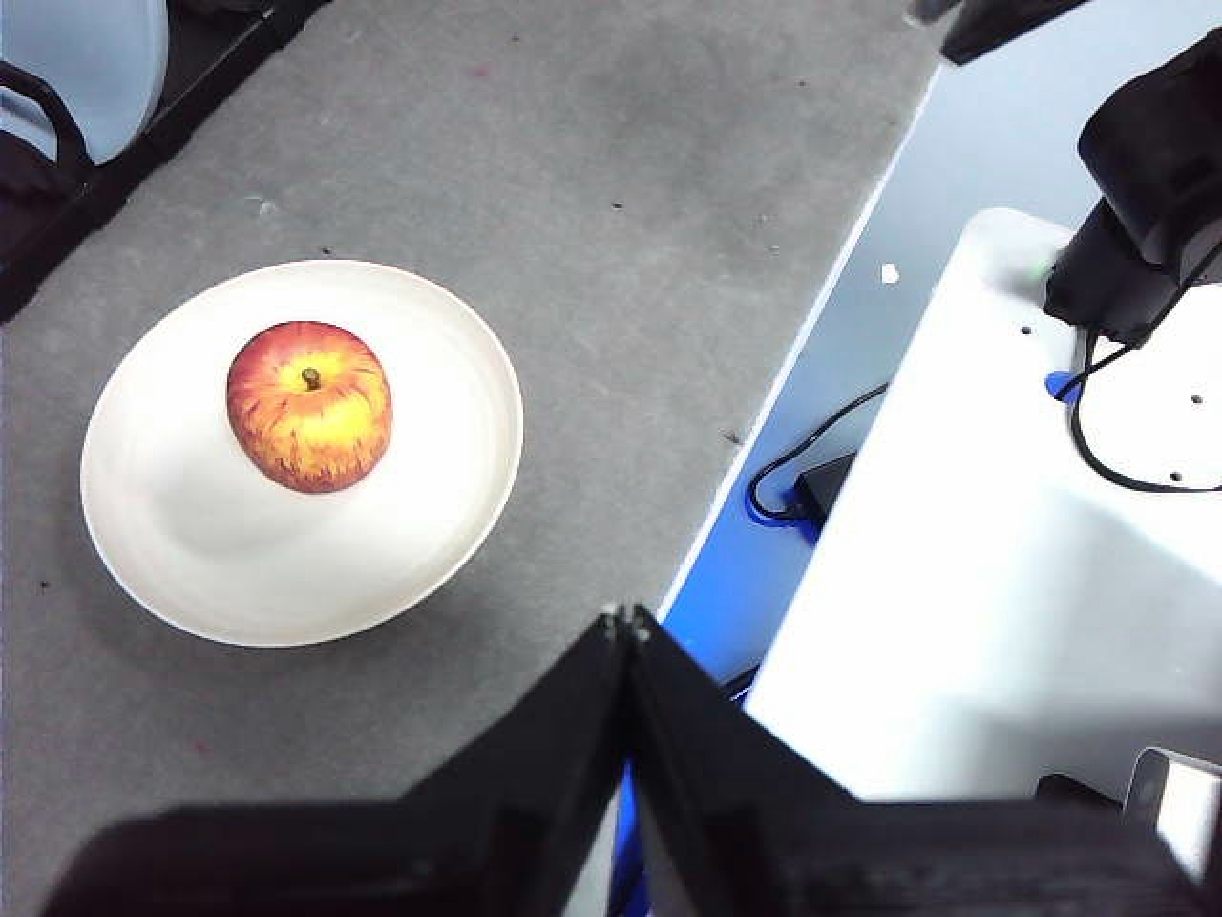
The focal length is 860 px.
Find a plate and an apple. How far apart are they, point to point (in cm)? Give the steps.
Plate: at (239, 558), depth ≈ 40.2 cm
Apple: at (308, 392), depth ≈ 38.2 cm
Gap in the image plane ≈ 8.5 cm
Depth gap = 40.2 - 38.2 = 2.0 cm
Total distance = √(gap in the image plane² + depth gap²) = √(8.5² + 2.0²) = 8.7 cm
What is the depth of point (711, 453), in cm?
43.8
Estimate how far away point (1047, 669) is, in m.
0.396
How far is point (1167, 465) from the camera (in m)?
0.439
